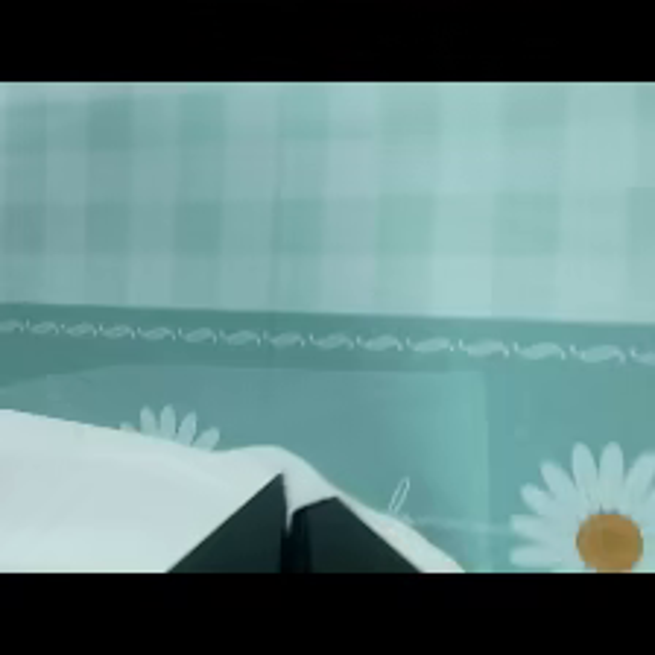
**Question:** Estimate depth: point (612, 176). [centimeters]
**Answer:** 43.0 cm.

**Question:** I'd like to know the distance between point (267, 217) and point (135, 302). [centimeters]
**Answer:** 12.6 cm.

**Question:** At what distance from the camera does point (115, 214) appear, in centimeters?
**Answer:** 53.4 cm.

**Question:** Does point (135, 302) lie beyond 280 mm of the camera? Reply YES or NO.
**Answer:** YES.

